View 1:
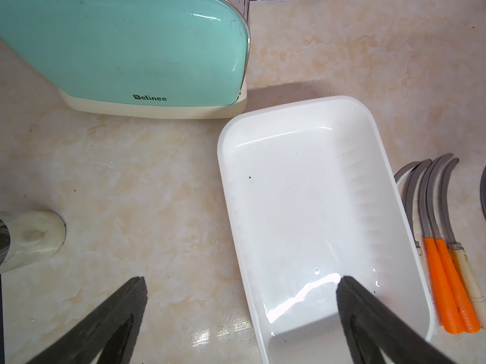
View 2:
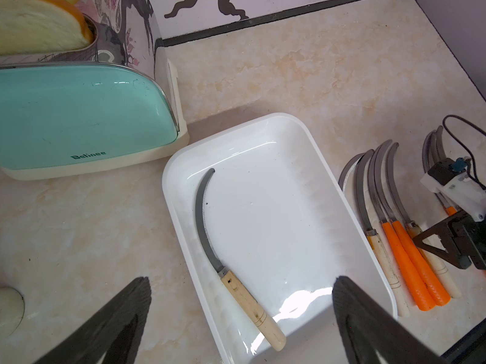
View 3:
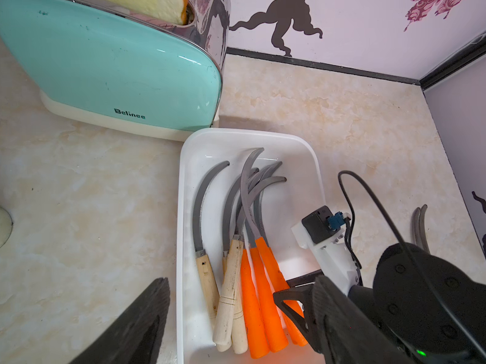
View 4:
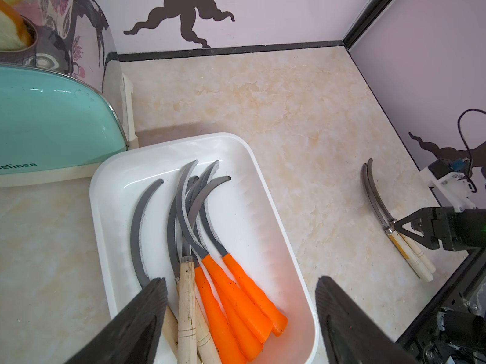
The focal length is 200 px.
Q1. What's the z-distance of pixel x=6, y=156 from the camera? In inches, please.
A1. 9.0 inches

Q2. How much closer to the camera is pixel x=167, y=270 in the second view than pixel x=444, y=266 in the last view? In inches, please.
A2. 8.5 inches

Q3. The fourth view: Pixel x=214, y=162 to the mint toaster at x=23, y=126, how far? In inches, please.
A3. 10.1 inches

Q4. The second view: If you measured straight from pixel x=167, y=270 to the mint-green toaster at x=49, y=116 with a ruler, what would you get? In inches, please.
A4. 9.6 inches

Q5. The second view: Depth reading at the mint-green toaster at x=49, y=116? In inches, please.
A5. 7.9 inches

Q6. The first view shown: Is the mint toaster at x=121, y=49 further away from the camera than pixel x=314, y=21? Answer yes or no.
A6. No

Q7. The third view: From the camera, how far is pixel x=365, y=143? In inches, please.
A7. 21.2 inches

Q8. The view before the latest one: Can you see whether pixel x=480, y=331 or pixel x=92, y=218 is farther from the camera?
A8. Pixel x=92, y=218

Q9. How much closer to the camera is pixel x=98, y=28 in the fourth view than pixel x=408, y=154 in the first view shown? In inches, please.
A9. 6.3 inches

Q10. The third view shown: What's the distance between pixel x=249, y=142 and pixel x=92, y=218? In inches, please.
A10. 10.8 inches

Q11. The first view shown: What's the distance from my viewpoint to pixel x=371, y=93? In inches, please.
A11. 16.0 inches

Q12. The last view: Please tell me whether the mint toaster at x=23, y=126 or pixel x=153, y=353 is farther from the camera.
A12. The mint toaster at x=23, y=126

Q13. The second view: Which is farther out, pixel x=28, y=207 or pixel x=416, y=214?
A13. Pixel x=416, y=214

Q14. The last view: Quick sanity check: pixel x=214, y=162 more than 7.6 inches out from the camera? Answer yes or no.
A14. Yes

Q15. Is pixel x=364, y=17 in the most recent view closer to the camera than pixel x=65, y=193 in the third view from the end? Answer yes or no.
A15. No

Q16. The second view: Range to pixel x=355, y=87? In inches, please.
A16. 18.4 inches

